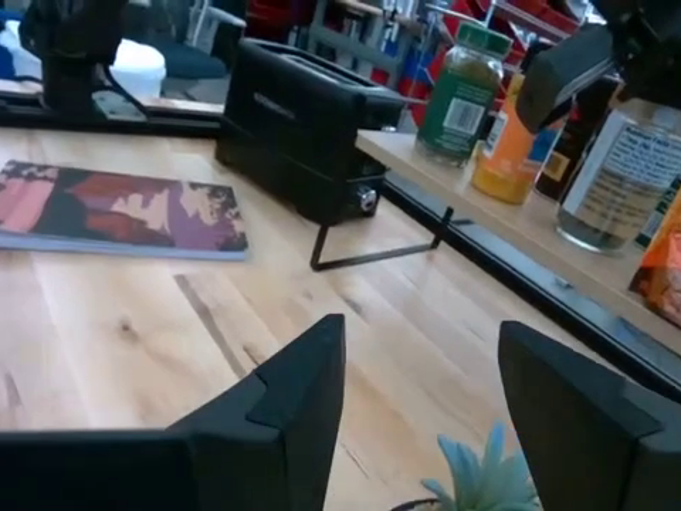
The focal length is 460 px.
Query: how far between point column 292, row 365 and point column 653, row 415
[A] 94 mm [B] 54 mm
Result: B
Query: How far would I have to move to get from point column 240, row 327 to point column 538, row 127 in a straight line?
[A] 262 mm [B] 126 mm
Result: A
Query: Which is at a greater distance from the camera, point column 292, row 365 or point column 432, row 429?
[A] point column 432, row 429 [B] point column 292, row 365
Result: A
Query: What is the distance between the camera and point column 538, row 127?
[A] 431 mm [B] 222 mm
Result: B
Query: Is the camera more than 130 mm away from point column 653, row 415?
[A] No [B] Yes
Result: A
